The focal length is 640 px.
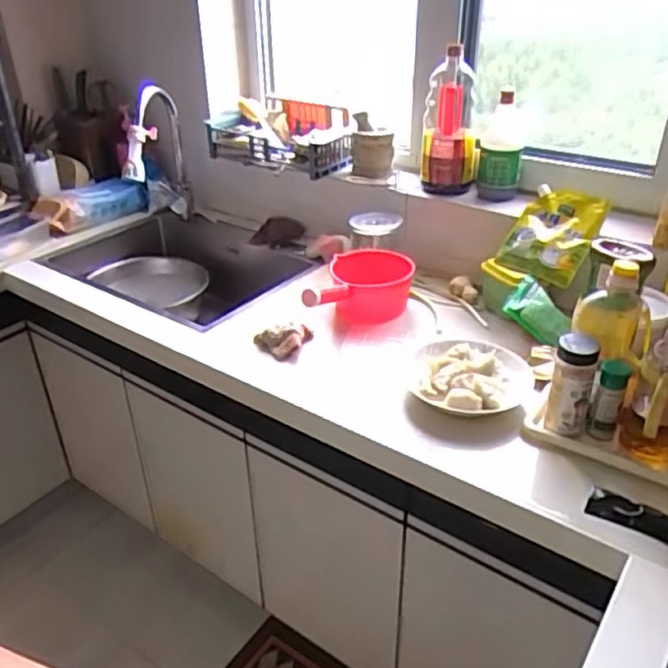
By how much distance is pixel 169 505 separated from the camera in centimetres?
162.9

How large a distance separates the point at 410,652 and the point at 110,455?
917 millimetres

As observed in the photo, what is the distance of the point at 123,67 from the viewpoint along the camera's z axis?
183.5cm

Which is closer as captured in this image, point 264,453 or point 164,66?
point 264,453

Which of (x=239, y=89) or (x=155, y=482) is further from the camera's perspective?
(x=239, y=89)

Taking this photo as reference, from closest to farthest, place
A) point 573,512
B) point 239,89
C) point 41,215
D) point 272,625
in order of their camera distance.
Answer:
point 573,512, point 272,625, point 41,215, point 239,89

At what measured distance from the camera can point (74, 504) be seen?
2317mm

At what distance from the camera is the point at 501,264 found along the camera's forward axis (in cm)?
126.9

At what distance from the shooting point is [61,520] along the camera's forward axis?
2303 millimetres

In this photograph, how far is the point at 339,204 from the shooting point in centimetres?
162.5

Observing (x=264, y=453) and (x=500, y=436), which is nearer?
(x=500, y=436)

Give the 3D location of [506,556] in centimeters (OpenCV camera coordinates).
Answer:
(25.9, 33.4, 96.8)

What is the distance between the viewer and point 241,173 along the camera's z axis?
173.2cm

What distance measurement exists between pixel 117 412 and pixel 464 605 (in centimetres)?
94.8

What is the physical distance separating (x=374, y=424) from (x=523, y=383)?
0.281 metres

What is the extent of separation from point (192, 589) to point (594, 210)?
5.616ft

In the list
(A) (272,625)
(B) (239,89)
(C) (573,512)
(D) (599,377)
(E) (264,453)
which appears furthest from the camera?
(B) (239,89)

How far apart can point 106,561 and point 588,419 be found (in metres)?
1.816

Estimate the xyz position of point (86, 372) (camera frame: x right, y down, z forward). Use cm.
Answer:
(-61.9, 9.5, 161.2)

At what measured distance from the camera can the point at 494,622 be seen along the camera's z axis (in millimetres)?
1059

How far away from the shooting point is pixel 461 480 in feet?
2.995

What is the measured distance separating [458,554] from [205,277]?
1.052m

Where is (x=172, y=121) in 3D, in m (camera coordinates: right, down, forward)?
(-0.446, -0.586, 1.778)
